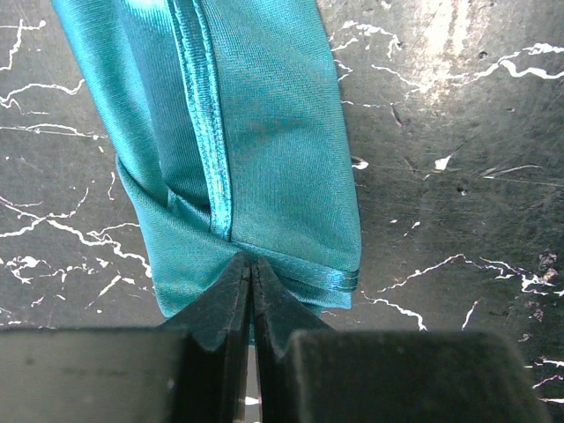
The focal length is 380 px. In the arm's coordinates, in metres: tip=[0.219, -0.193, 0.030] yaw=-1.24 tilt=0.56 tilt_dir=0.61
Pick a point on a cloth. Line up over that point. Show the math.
Cloth: pixel (210, 70)
Spot straight below the gripper: (258, 242)
Error right in the picture ≈ -0.013 m
Error up in the picture ≈ 0.069 m
Picture right, in the arm's axes = (cos(yaw), sin(yaw)) = (cos(-1.24), sin(-1.24)) = (0.325, -0.946)
Picture up, in the arm's axes = (-sin(yaw), cos(yaw)) = (0.946, 0.325)
Move = error right × picture right + error up × picture up = -0.013 × (0.325, -0.946) + 0.069 × (0.946, 0.325) = (0.061, 0.035) m
New position = tip + move = (0.219, -0.193) + (0.061, 0.035) = (0.280, -0.158) m
Distance to move = √(0.061² + 0.035²) = 0.070 m
Lined up already (within 0.02 m)? 0.070 ≥ 0.02, so no
